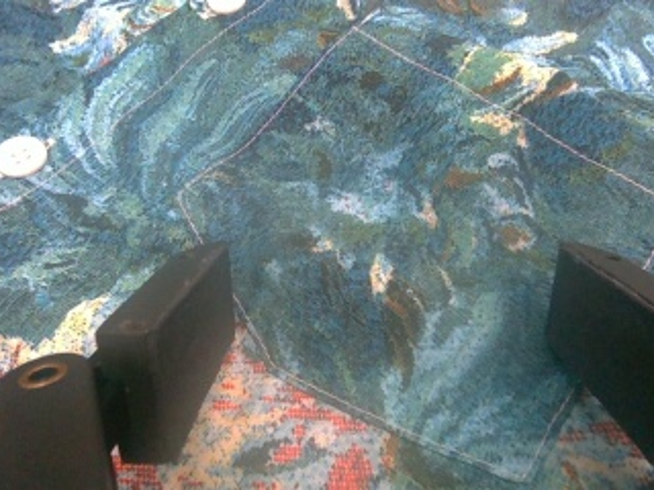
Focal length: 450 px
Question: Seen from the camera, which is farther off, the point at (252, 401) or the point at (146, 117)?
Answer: The point at (146, 117)

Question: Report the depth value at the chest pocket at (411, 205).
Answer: 4.6in

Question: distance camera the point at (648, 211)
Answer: 4.2in

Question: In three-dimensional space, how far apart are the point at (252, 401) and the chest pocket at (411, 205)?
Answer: 2.5in

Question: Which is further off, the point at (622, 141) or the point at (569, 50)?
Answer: The point at (569, 50)

